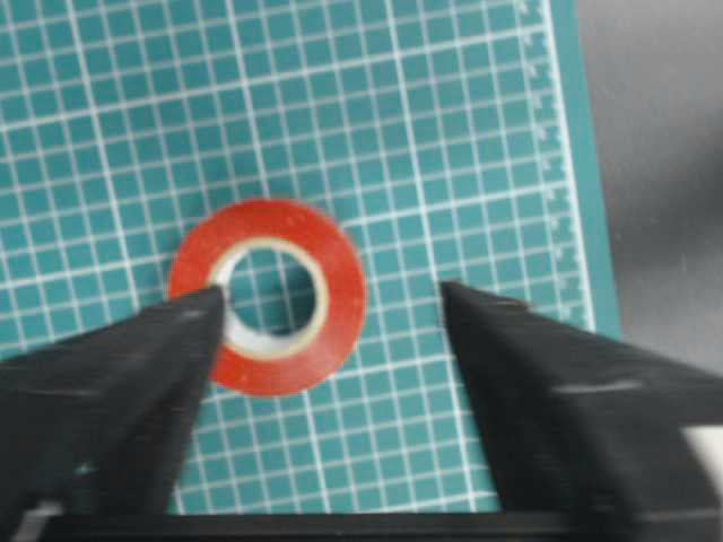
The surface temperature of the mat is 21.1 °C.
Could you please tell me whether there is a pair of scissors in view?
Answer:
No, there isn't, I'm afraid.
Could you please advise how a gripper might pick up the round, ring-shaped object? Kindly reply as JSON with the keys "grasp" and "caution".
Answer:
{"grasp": "Please close the jaws gently on opposite sides of the outer edge, or place one jaw in the central hole and pinch the ring wall.", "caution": "Please avoid squeezing hard, as the ring could be deformed."}
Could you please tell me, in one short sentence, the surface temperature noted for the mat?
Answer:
The mat's surface temperature is noted as 21.1 °C.
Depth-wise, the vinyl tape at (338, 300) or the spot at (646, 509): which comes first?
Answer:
spot at (646, 509)
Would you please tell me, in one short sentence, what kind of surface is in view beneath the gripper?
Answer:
It is a flat surface printed with a grid of pale lines.
